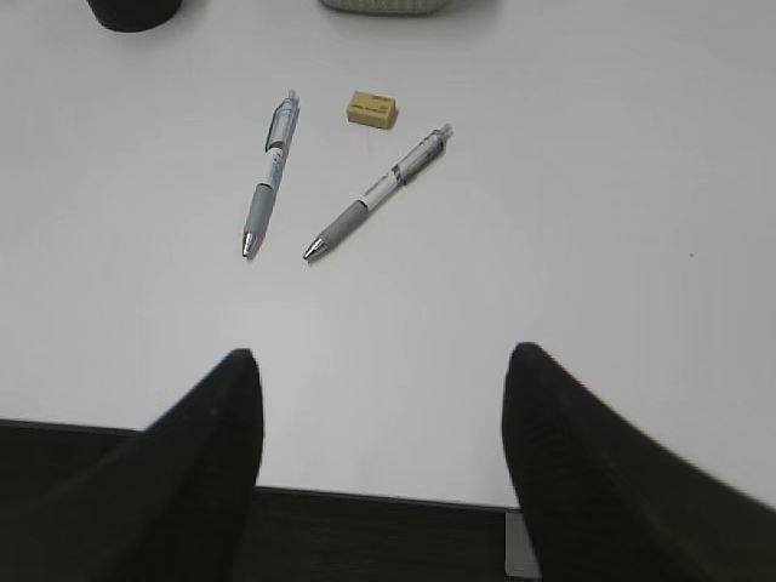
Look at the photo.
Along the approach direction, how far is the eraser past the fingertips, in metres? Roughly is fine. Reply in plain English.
Looking down the gripper's axis, the fingertips are behind the eraser by 0.34 m.
